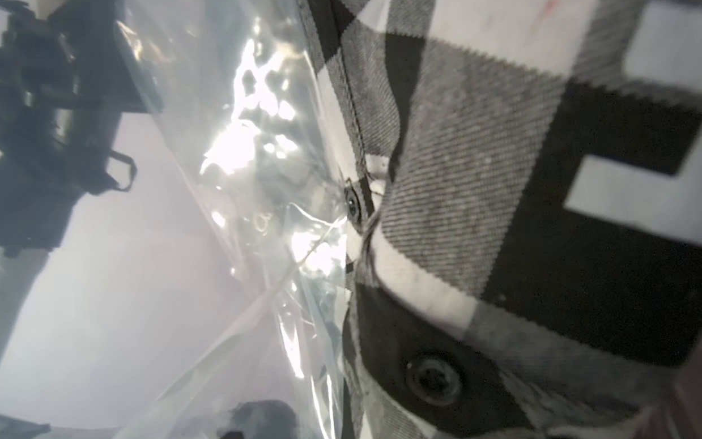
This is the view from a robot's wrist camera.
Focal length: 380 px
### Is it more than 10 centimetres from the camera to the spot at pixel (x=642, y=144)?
no

